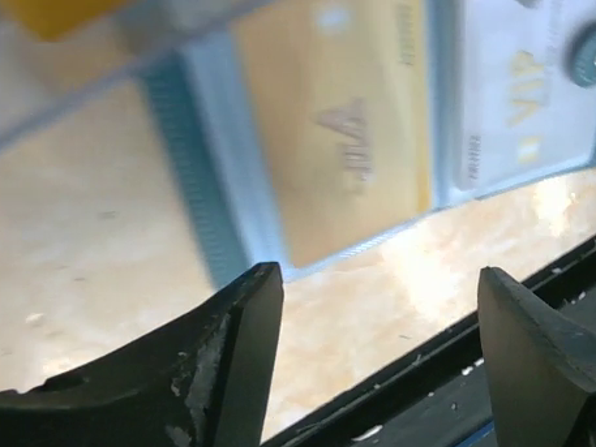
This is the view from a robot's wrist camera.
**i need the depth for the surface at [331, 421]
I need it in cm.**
27 cm

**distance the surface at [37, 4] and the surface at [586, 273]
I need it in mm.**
281 mm

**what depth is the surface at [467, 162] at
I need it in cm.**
19 cm

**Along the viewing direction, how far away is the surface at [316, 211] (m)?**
0.18 m

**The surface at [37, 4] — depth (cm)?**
10 cm

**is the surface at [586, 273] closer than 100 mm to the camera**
no

